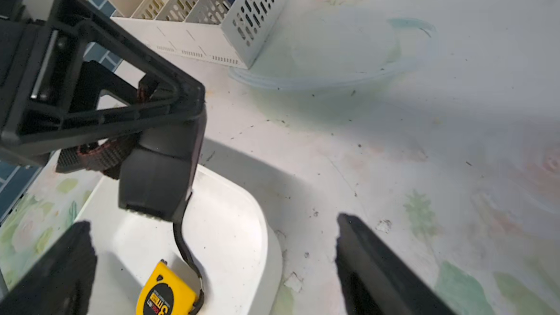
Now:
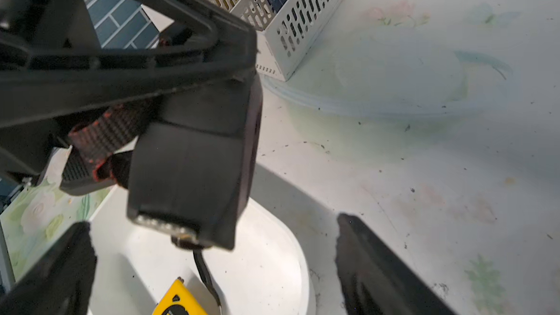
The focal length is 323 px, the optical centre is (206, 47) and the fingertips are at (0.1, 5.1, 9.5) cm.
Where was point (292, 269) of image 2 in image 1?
[260, 232]
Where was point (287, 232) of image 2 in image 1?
[254, 202]
